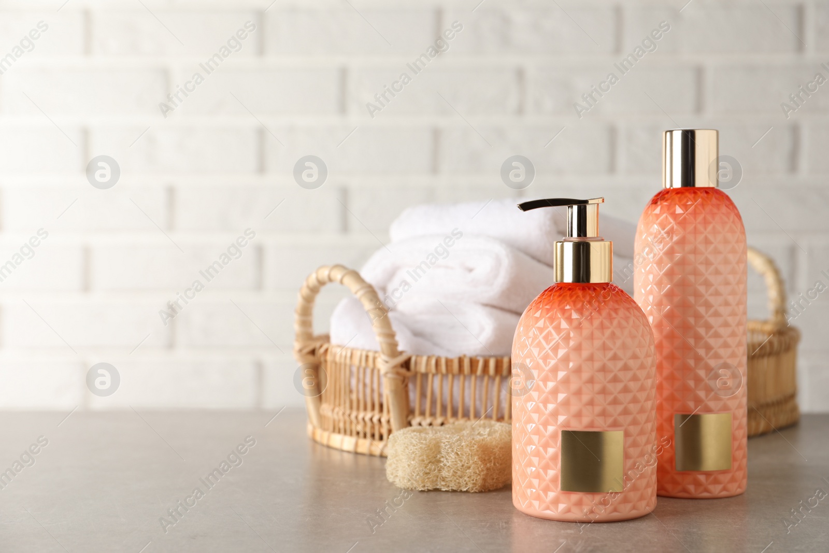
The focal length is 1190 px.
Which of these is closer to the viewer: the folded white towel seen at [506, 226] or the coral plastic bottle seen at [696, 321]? The coral plastic bottle.
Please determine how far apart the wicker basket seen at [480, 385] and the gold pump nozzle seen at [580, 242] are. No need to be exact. 7 in.
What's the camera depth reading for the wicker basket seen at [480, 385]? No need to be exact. 32 in.
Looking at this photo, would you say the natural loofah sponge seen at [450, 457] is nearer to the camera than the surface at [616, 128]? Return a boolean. True
